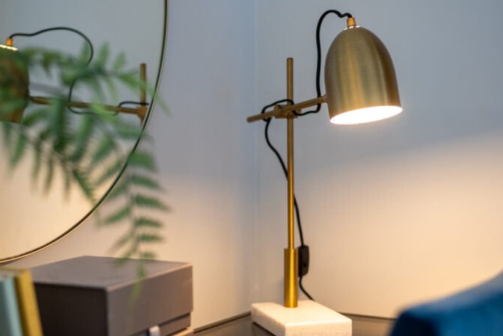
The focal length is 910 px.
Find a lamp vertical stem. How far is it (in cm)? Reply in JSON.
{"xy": [291, 249], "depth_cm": 154.1}
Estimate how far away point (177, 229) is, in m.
1.622
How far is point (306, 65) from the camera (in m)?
1.772
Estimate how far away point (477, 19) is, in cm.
160.5
